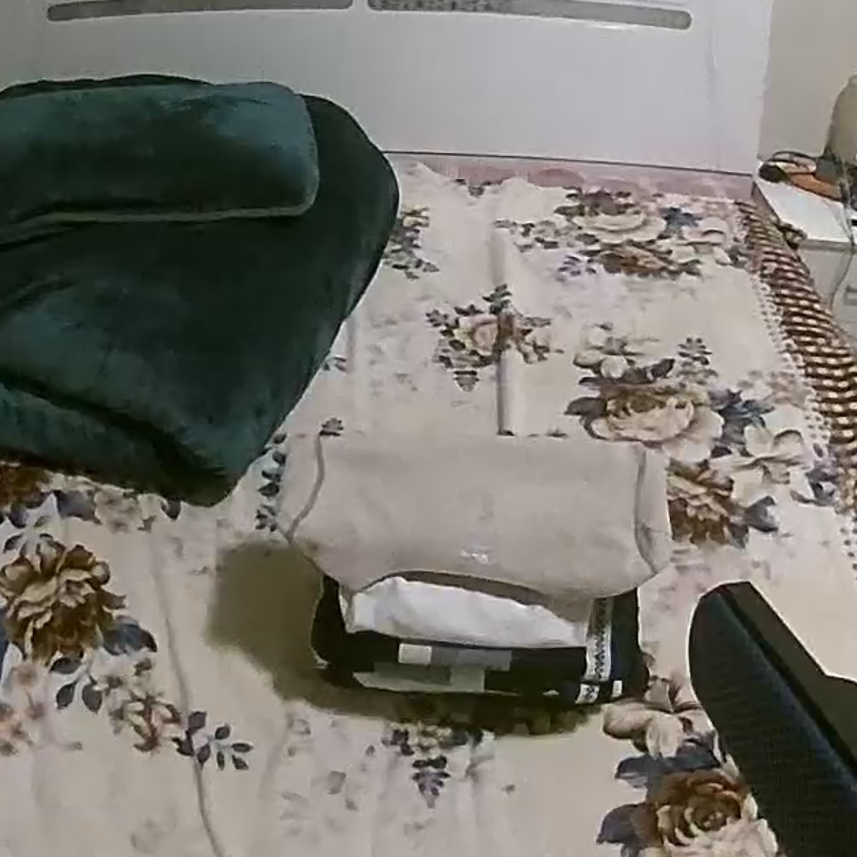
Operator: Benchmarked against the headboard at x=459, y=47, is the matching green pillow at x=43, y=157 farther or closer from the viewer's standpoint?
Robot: Closer
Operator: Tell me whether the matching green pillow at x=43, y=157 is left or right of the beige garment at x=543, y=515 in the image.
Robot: Left
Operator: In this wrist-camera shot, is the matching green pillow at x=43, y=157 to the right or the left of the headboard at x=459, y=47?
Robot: Left
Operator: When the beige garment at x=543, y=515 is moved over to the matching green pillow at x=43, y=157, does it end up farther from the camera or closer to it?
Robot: Farther
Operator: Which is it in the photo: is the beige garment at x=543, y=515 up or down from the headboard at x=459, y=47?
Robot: Down
